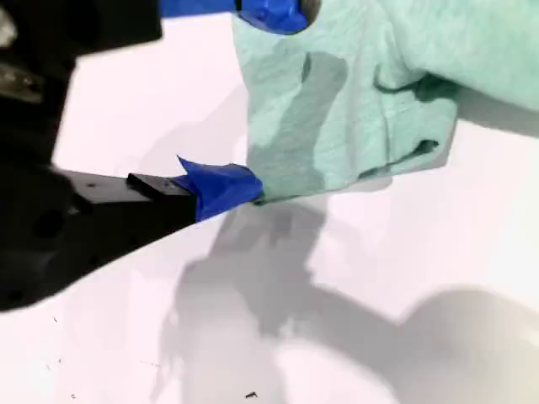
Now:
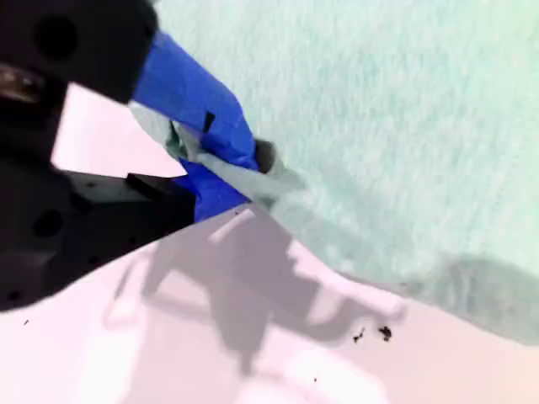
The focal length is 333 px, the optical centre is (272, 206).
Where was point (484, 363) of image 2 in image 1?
out of view
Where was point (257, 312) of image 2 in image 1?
out of view
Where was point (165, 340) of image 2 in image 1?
out of view
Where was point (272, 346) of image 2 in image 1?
out of view
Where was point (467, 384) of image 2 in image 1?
out of view
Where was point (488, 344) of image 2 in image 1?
out of view
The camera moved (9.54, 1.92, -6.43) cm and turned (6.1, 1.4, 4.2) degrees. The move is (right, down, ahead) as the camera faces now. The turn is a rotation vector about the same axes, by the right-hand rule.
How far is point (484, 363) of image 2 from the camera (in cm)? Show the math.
Same point in image 1: out of view, so can't triangulate
Depth by eye ≈ 6.1 cm
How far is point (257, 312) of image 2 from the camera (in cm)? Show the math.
Same point in image 1: out of view, so can't triangulate
Depth by eye ≈ 9.1 cm
